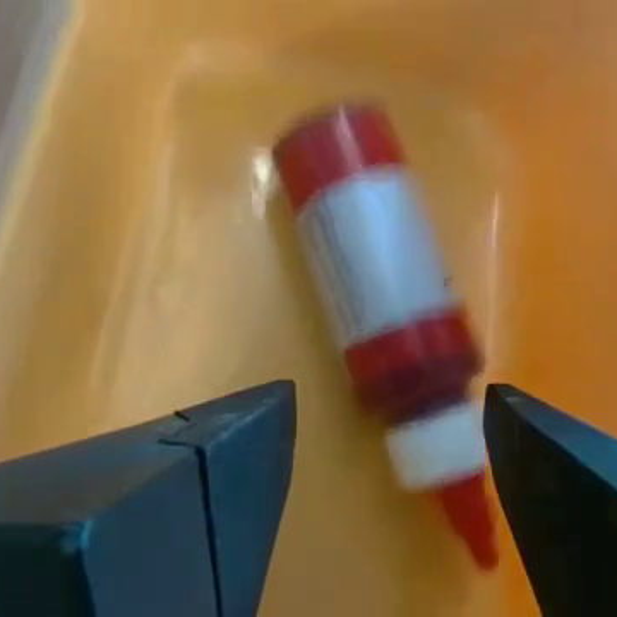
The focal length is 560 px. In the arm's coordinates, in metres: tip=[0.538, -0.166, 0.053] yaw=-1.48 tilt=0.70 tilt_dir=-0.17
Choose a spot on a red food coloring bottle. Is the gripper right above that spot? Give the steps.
Red food coloring bottle: pixel (377, 300)
Going straight down, the gripper lands at: (344, 429)
Error right in the image ≈ 0.000 m
Error up in the image ≈ 0.027 m
Image right, in the arm's axes = (cos(yaw), sin(yaw)) = (cos(-1.48), sin(-1.48)) = (0.091, -0.996)
Image up, in the arm's axes = (-sin(yaw), cos(yaw)) = (0.996, 0.091)
Move = error right · image right + error up · image up = 0.000 · (0.091, -0.996) + 0.027 · (0.996, 0.091) = (0.027, 0.002) m
Goal = tip + move = (0.538, -0.166) + (0.027, 0.002) = (0.565, -0.164) m
Distance to move = √(0.027² + 0.002²) = 0.027 m
Lined up (within 0.02 m)? 0.027 ≥ 0.02, so no
